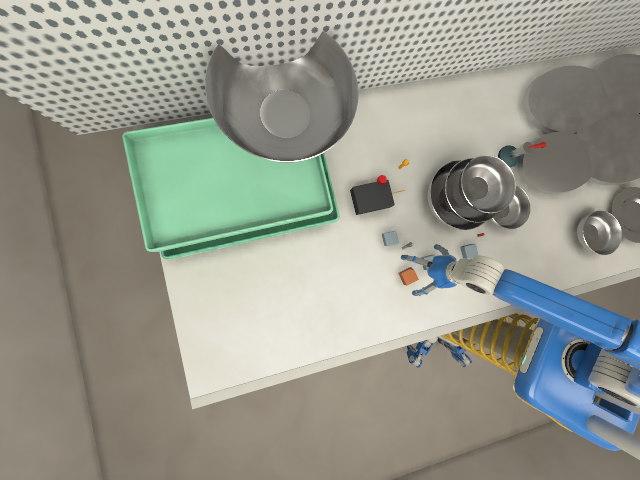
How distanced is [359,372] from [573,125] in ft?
5.751

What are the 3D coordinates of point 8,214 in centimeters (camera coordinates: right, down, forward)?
(-167.4, -13.7, 136.9)

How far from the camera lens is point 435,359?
6.031ft

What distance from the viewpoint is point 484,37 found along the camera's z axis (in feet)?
2.854

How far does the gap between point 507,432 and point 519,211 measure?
1.828m

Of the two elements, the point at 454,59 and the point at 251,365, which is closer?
the point at 251,365

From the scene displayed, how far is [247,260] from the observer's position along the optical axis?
91.2 centimetres

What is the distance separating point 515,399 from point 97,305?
9.751 feet

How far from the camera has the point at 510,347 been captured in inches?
44.82

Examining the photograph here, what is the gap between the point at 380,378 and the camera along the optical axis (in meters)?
1.785

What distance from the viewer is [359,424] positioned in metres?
1.748

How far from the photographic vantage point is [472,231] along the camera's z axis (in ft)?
3.335

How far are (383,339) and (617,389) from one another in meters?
0.603

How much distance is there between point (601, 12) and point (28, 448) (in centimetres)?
298.4

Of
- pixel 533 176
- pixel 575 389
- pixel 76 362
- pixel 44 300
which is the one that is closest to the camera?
pixel 575 389

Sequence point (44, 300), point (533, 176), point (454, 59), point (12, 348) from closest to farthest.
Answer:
point (454, 59)
point (533, 176)
point (12, 348)
point (44, 300)

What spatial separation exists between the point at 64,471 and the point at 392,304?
6.375ft

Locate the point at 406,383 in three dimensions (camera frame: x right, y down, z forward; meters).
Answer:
(0.612, 1.016, 1.803)

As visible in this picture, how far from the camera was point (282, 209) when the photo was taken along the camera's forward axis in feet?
2.681

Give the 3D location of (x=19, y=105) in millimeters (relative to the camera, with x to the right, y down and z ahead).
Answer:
(-1861, -833, 1578)

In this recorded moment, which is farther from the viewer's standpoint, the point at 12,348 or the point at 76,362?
the point at 76,362

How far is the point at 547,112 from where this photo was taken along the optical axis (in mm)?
1050
